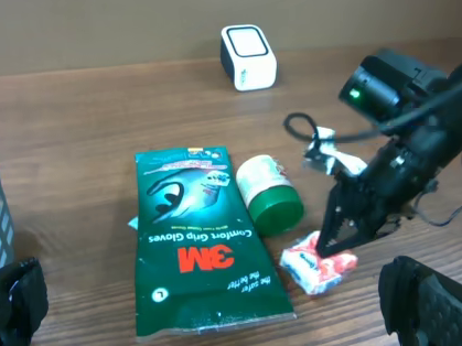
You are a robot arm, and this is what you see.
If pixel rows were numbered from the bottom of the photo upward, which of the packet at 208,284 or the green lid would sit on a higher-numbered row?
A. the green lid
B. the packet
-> A
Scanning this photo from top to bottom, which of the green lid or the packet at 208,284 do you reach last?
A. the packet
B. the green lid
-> A
